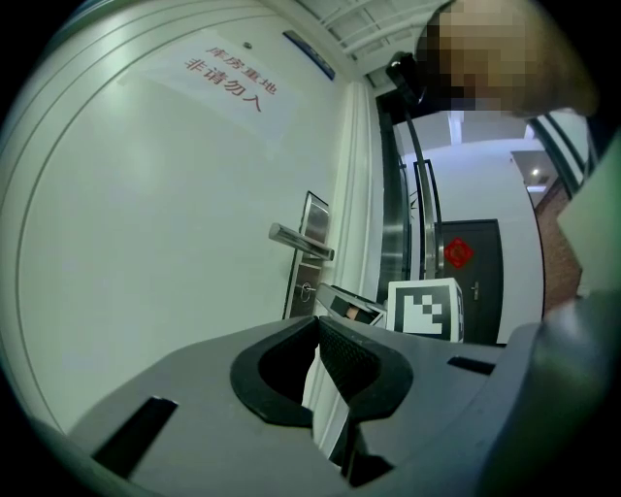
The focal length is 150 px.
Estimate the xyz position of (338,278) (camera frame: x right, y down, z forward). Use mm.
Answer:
(57, 68, 313)

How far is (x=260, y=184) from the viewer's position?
0.225 metres

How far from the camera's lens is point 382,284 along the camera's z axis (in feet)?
1.637

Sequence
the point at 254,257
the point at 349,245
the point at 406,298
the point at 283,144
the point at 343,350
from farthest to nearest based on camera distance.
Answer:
the point at 349,245
the point at 283,144
the point at 254,257
the point at 406,298
the point at 343,350

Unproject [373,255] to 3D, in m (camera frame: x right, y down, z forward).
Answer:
(0.203, 0.029, 0.468)

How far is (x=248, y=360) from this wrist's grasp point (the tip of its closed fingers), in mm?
68

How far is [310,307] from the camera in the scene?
28.2cm

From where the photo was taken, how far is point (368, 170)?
1.378 feet

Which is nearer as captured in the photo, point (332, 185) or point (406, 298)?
point (406, 298)

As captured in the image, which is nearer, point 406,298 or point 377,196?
point 406,298

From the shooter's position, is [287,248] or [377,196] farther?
[377,196]

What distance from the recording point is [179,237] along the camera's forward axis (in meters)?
0.144

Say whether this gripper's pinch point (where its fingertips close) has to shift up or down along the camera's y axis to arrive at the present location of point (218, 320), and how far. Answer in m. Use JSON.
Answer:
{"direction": "down", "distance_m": 0.050}

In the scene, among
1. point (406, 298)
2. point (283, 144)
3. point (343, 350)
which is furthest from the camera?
point (283, 144)

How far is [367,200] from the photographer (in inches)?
15.59

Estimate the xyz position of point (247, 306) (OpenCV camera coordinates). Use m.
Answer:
(-0.099, 0.091, 0.206)

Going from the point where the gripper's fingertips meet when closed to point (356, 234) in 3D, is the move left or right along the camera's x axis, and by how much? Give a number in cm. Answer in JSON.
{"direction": "right", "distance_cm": 10.3}

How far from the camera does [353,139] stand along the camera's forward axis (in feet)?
1.342

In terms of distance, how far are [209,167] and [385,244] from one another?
1.908 ft

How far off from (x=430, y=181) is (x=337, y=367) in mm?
1769

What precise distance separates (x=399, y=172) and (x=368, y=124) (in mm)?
272

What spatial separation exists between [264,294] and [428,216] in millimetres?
618

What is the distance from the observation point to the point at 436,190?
1110 millimetres

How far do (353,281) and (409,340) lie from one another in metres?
0.276

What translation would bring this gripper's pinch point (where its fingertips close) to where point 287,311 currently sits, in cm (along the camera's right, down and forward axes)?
(-5.2, 6.3, 14.0)

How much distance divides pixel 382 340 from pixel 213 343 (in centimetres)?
9.1

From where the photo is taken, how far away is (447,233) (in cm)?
247.8
